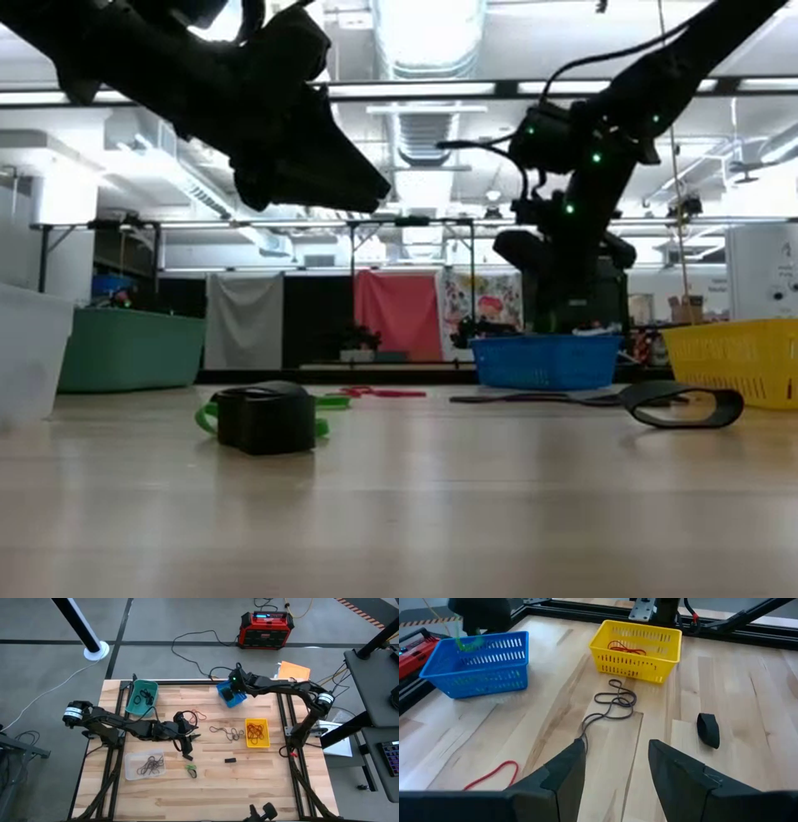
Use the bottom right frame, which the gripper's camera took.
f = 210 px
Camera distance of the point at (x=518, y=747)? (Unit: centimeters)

27.7 cm, roughly.

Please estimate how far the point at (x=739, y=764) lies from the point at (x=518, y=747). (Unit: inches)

Looks like 11.3 in.

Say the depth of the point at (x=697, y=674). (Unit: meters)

The depth is 0.390 m.

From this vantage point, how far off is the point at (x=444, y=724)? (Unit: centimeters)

30.3 cm.

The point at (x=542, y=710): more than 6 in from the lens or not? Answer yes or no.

yes

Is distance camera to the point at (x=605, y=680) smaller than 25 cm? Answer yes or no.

no

